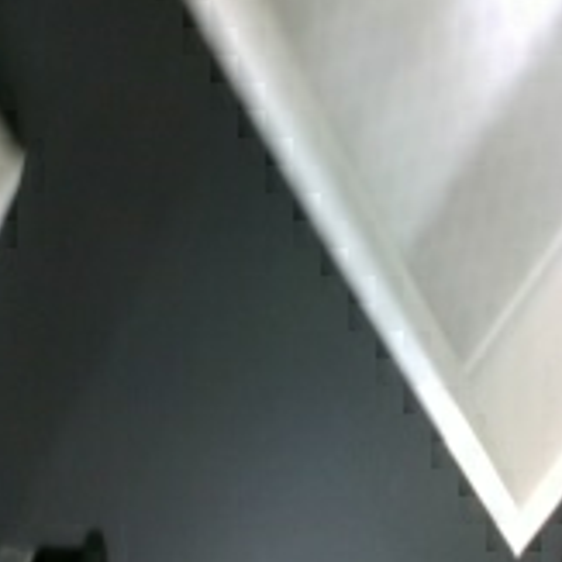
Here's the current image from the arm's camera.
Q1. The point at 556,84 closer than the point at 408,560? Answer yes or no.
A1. yes

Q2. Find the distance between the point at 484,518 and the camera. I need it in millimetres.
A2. The distance between the lens and the point at 484,518 is 173 millimeters.

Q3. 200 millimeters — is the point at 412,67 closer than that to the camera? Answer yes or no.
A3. yes

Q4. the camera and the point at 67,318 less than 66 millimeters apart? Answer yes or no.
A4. no

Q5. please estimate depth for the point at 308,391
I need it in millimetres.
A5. From where the picture was taken, the point at 308,391 is about 162 millimeters away.

